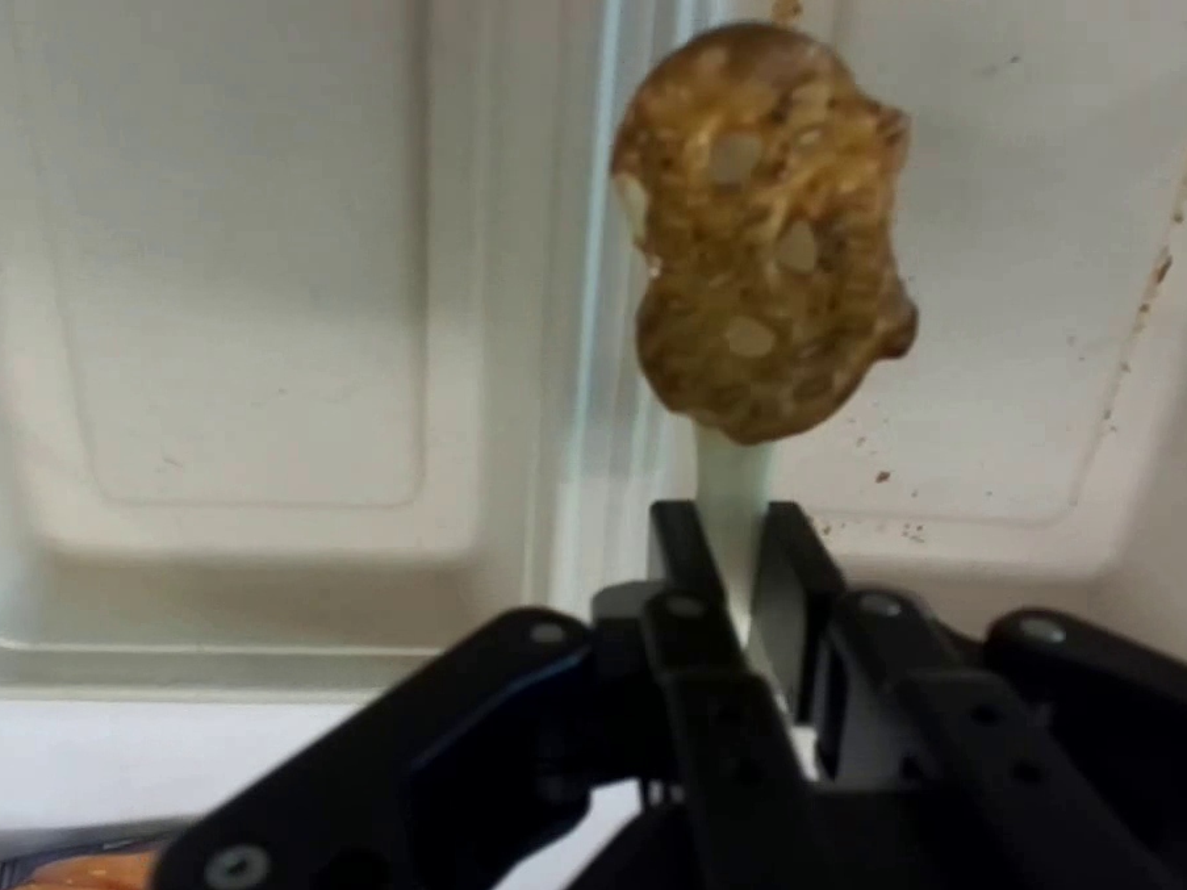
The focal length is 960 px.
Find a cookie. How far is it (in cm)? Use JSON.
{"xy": [770, 235], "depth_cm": 13.6}
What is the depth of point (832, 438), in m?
0.236
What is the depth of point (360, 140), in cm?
19.3
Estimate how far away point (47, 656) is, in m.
0.215
